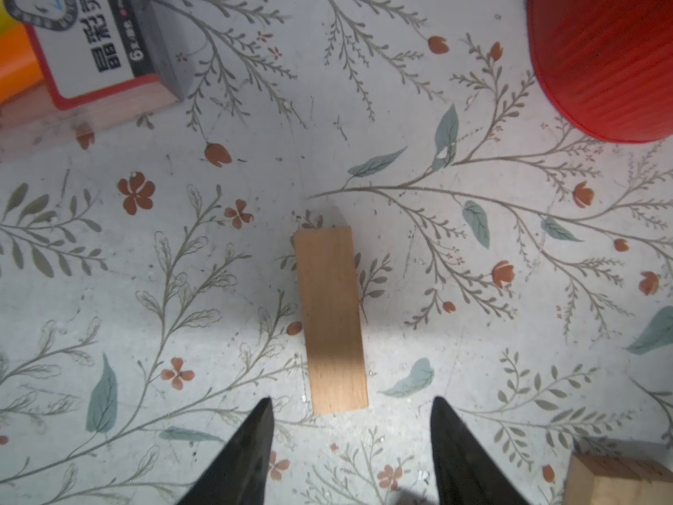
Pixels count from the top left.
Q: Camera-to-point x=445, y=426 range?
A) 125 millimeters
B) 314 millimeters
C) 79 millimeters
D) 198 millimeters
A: C) 79 millimeters
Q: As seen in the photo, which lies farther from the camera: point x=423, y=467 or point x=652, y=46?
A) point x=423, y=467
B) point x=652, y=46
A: A) point x=423, y=467
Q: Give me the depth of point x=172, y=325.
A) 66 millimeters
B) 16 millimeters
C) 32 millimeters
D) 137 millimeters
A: D) 137 millimeters
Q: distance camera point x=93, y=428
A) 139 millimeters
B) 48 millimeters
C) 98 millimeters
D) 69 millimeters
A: A) 139 millimeters
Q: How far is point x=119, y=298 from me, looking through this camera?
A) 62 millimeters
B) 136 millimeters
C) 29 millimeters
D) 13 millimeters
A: B) 136 millimeters
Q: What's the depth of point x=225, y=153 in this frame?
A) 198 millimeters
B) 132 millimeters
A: B) 132 millimeters
